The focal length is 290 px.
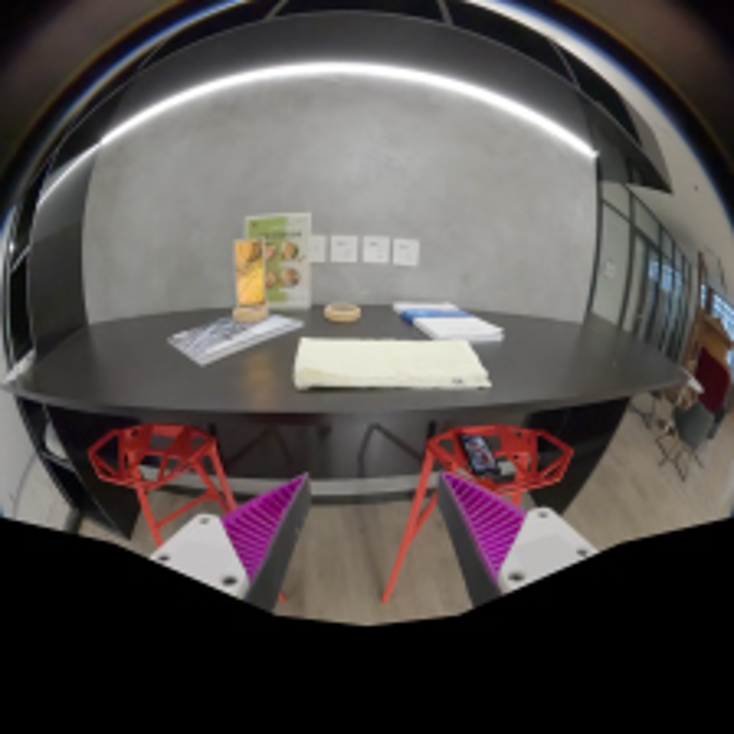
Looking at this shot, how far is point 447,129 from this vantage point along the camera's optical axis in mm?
713

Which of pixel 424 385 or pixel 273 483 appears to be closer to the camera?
pixel 424 385

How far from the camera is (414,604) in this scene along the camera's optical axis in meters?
0.867

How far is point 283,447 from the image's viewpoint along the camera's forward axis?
1245 millimetres

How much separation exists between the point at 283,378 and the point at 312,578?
1025 mm

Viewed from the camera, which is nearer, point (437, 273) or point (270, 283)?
point (270, 283)

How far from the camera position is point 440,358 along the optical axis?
539 mm

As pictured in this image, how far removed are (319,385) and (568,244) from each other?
1.210 m

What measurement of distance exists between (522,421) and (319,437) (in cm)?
130.2

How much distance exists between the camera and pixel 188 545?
0.222ft

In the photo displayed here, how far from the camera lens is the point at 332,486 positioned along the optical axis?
1.326 m

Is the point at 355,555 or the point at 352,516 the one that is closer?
the point at 355,555

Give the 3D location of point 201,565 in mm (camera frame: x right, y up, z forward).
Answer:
(-51, -61, 59)

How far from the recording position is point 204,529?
80mm

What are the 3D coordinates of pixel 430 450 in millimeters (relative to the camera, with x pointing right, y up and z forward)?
(172, -228, 742)

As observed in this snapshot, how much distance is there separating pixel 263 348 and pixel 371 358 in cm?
24.1

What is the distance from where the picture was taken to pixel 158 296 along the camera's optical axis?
32.54 inches

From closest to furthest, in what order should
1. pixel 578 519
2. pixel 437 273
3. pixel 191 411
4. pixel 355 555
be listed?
pixel 191 411 < pixel 437 273 < pixel 355 555 < pixel 578 519

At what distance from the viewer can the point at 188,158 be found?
0.633 m

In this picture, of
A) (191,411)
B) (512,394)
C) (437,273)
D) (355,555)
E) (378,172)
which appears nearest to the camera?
(191,411)

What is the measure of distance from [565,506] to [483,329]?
1171 mm

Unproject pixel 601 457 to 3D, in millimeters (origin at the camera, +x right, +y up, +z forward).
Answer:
(1069, -416, 917)

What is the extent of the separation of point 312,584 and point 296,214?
139.9cm
